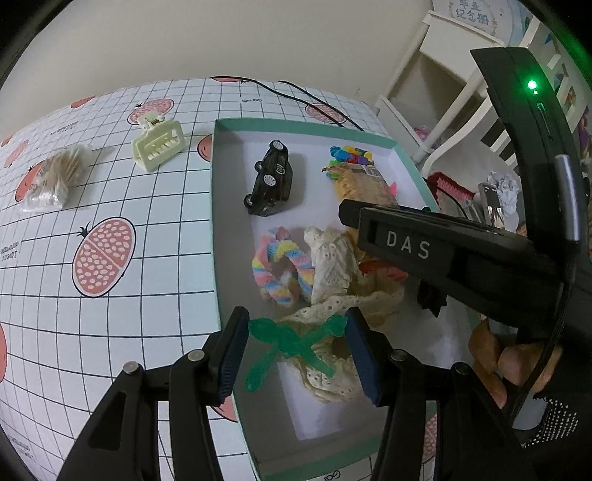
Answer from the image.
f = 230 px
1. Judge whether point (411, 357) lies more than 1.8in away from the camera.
Yes
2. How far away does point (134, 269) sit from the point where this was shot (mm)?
Approximately 138mm
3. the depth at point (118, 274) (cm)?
Approximately 13.2cm
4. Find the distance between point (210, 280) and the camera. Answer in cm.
Approximately 15.2cm
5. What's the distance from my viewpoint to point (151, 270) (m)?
Approximately 0.142m
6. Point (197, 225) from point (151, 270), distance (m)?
Approximately 0.051m
